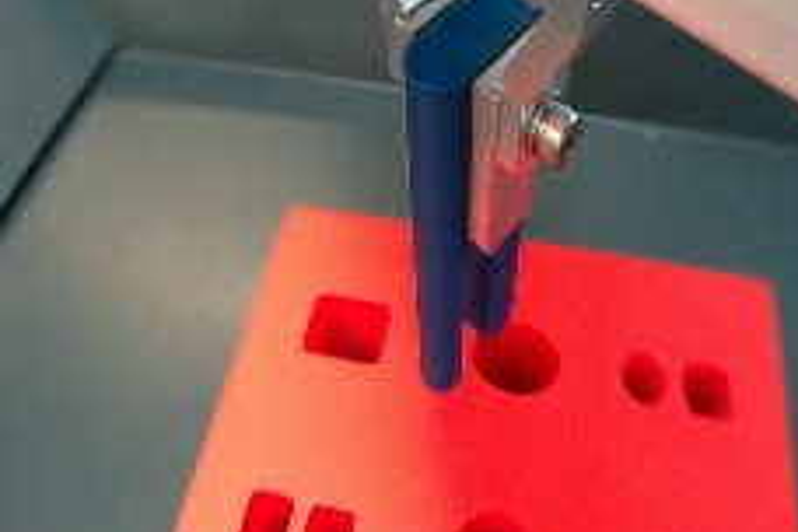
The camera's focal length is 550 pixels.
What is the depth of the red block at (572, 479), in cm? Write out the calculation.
True size ≈ 23.2 cm
Edges: (194, 479), (792, 479)
Apparent size = 792 - 194 = 598 px
Depth = focal length · true size / apparent size = 550 · 23.2 / 598 = 21.3 cm
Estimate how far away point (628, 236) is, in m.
0.320
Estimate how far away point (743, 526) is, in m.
0.198
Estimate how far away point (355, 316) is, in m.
0.260
